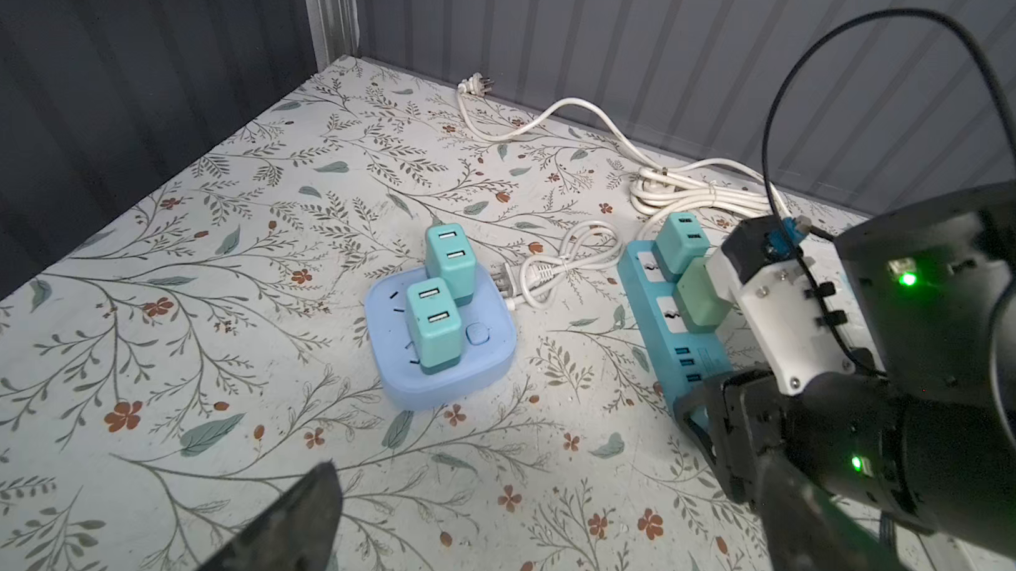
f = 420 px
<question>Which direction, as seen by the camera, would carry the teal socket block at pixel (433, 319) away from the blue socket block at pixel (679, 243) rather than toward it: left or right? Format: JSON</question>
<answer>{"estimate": "left"}</answer>
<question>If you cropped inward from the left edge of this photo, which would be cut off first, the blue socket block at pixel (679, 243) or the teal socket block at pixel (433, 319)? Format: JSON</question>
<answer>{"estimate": "the teal socket block"}</answer>
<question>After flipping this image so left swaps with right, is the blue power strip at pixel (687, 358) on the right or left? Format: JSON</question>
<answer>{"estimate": "left"}</answer>
